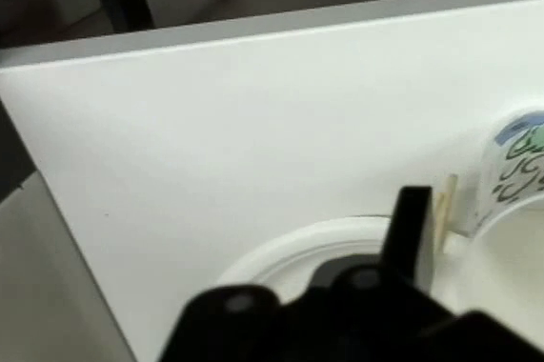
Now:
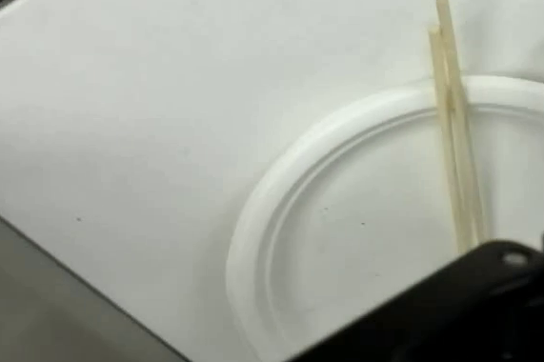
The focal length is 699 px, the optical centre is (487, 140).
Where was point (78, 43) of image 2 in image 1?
[177, 96]
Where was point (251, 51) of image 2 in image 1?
[299, 151]
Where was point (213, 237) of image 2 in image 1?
[203, 269]
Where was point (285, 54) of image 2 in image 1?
[323, 162]
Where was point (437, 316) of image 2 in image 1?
on the gripper
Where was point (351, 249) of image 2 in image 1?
hidden
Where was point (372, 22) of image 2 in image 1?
[397, 166]
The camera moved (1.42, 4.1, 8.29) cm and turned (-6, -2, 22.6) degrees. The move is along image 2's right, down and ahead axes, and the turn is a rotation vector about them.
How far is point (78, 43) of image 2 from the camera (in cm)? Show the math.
In image 1: (177, 96)
Lens distortion: small
Without the rotation = (177, 96) rotated by (6, 2, -22.6) degrees = (197, 142)
Parallax in x = 197 - 78 = 119 px
Pixels from centre = 197 - 487 = -290 px
Depth = (focal length * move right - pixels from centre * move ahead) / parallax = (699 * 1.42 - (-290) * 8.29) / 119 = (992.58 - (-2404.1)) / 119 = 3396.68 / 119 = 28.5 cm
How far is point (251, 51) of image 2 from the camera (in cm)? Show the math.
In image 1: (299, 151)
Lens distortion: small
Without the rotation = (299, 151) rotated by (6, 2, -22.6) degrees = (329, 146)
Parallax in y = 146 - 51 = 95 px
Pixels from centre = 146 - 140 = 6 px
Depth = (focal length * move down - pixels from centre * move ahead) / parallax = (699 * 4.1 - 6 * 8.29) / 95 = (2865.9 - 49.74) / 95 = 2816.16 / 95 = 29.6 cm
